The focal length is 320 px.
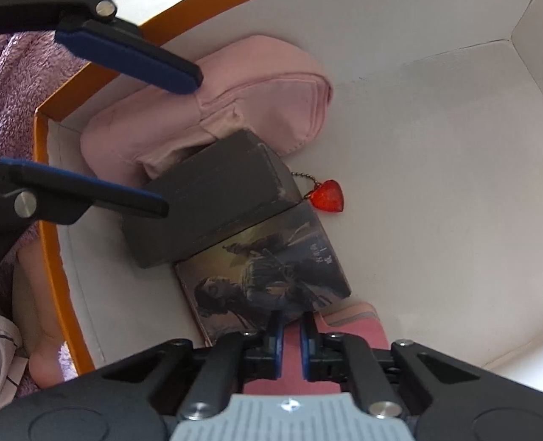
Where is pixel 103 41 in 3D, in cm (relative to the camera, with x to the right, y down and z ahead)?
(-6.6, -7.1, 9.7)

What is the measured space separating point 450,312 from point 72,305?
21.8 centimetres

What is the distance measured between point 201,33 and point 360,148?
0.120 meters

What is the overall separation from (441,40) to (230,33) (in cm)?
14.7

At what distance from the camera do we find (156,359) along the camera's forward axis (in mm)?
78

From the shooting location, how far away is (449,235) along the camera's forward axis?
0.579 ft

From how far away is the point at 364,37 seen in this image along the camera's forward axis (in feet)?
0.529

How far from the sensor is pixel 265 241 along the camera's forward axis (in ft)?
0.590

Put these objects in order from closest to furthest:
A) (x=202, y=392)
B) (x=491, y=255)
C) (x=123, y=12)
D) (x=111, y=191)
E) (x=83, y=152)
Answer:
(x=202, y=392) < (x=111, y=191) < (x=83, y=152) < (x=491, y=255) < (x=123, y=12)

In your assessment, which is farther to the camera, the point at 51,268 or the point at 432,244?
the point at 432,244

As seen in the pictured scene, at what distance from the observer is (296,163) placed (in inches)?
8.05

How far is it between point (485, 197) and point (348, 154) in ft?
0.315

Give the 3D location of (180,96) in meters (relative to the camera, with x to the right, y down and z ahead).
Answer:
(-0.042, -0.058, 0.135)

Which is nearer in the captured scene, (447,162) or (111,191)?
(111,191)

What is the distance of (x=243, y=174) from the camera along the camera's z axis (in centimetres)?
14.6

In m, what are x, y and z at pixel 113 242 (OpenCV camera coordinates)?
(-0.083, 0.010, 0.152)

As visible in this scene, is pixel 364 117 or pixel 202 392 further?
pixel 364 117

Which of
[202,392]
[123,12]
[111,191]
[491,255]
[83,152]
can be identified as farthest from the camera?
[123,12]

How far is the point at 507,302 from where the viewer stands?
17.4 cm

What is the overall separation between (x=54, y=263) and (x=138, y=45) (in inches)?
3.79

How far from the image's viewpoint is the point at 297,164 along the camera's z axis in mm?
204

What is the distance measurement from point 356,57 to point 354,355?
177 mm

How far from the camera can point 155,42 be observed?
0.403 ft
